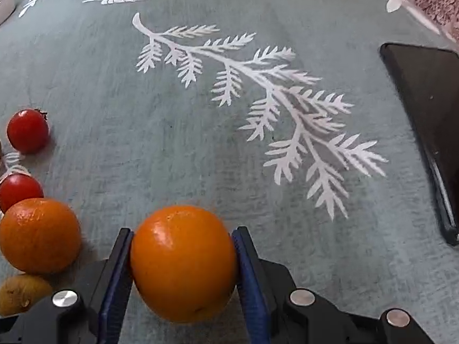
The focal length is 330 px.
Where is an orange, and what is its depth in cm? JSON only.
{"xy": [181, 249], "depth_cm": 9.5}
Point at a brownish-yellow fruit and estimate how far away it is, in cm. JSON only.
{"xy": [23, 290], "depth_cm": 11.6}
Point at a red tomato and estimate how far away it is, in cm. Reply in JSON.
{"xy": [17, 187], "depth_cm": 15.9}
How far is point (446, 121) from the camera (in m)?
0.148
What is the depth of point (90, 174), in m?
0.183
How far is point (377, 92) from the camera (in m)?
0.185
